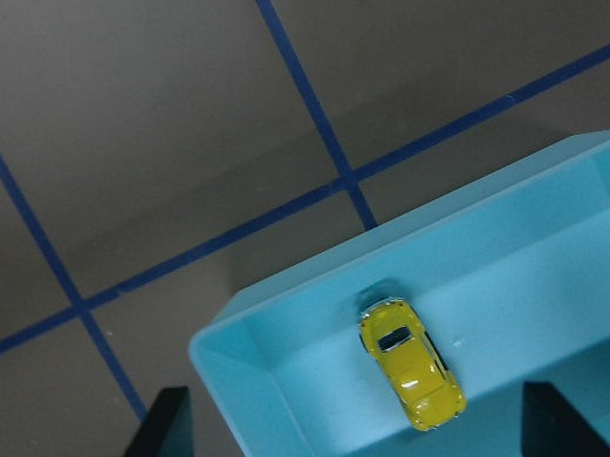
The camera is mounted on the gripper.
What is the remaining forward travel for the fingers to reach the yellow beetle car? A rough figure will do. around 0.24 meters
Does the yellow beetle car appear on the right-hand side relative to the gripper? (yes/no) yes
